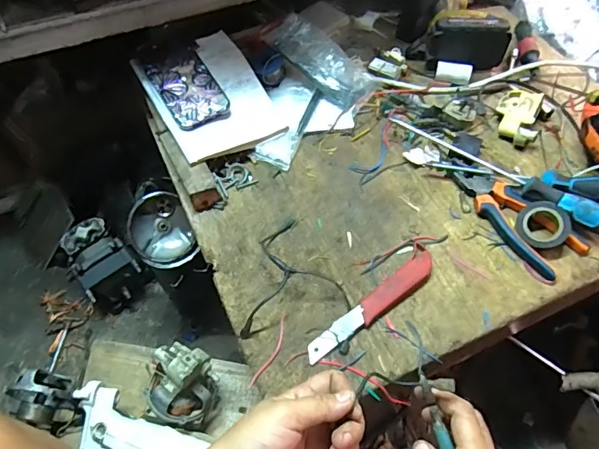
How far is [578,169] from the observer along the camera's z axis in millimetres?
617

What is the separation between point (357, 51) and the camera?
0.769 m

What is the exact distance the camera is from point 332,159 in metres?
0.649

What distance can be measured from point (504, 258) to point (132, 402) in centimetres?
53.8

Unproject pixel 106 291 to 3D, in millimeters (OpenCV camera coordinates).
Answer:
(-359, 124, 838)

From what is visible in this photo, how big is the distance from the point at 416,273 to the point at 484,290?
8.2 cm

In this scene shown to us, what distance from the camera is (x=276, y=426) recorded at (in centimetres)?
30.9

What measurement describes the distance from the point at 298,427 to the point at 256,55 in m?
0.554

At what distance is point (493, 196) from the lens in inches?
23.25

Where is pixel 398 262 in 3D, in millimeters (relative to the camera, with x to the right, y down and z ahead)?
(120, 46, 561)

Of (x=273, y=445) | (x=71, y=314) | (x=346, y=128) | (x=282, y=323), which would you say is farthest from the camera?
(x=71, y=314)

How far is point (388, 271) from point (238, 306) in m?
0.184

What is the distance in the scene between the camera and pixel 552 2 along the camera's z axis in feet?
2.633

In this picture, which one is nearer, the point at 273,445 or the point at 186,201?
the point at 273,445

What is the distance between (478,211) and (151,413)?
0.491 metres

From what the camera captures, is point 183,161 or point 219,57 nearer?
point 183,161

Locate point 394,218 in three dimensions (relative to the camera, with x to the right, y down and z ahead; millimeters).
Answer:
(123, -9, 594)

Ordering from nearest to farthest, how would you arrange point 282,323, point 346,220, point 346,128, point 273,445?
point 273,445 → point 282,323 → point 346,220 → point 346,128

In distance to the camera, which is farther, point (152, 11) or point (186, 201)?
point (152, 11)

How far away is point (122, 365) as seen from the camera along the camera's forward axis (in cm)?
67.4

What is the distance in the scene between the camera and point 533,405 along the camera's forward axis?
77.0cm

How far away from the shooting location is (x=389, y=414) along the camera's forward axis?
73.8 cm

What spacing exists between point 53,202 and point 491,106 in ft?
2.670
